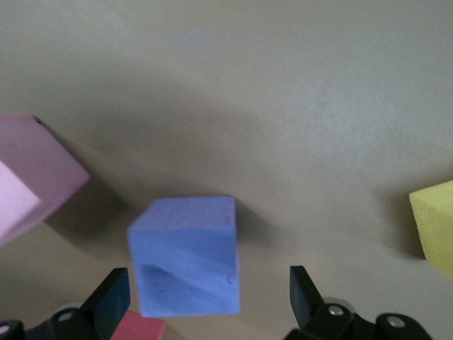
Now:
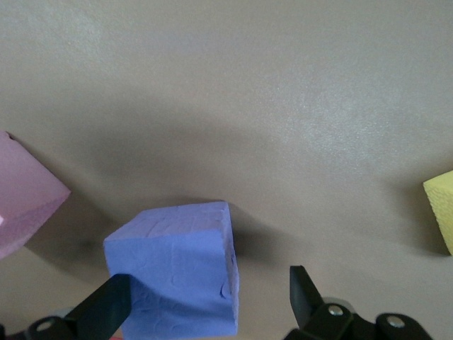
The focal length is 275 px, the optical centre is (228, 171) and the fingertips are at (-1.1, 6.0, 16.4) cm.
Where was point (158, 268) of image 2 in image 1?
[175, 257]
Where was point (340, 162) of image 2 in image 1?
[337, 169]
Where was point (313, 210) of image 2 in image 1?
[310, 210]
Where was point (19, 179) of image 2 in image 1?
[47, 162]
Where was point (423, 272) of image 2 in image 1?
[400, 271]
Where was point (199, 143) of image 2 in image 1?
[209, 138]
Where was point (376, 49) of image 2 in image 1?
[381, 71]
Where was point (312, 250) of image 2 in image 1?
[305, 245]
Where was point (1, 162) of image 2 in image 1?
[32, 146]
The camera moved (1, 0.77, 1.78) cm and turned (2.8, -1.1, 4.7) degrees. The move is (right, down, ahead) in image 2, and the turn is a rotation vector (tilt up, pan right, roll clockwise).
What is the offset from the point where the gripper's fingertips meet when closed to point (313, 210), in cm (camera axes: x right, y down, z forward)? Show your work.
Match in image 1: (310, 210)
Lens distortion: small
With the camera's turn undone = (310, 210) rotated by (-2.8, 1.1, -4.7) degrees = (320, 217)
Shift in x = 320 - 313 = 7 px, too small to triangulate
Depth ≈ 18.3 cm
Right of the camera = (x - centre x) × depth / focal length = (313 - 228) × 18.3 / 275 = 5.7 cm
Down from the camera = (y - centre y) × depth / focal length = (210 - 171) × 18.3 / 275 = 2.6 cm
Offset = (right, down, depth) - fingertips = (5.7, 2.6, 18.3) - (-1.1, 6.0, 16.4) = (6.8, -3.4, 1.9) cm
Between the fingers? no
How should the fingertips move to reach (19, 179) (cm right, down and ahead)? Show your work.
Match in image 1: (47, 162)
Lens distortion: small
With the camera's turn undone = (47, 162) rotated by (-2.8, 1.1, -4.7) degrees = (55, 190)
Shift in x = 55 - 19 = 36 px
Pixels from centre = 55 - 228 = -173 px
Depth = (focal length × move right - pixels from centre × move ahead) / shift = (275 × 1 - (-173) × 1.78) / 36 = (275 - (-307.94)) / 36 = 582.94 / 36 = 16.2 cm
Right of the camera ≈ -12.5 cm
Down from the camera ≈ 0.5 cm
Offset = (right, down, depth) - fingertips = (-12.5, 0.5, 16.2) - (-1.1, 6.0, 16.4) = (-11.4, -5.5, -0.2) cm
Between the fingers? no
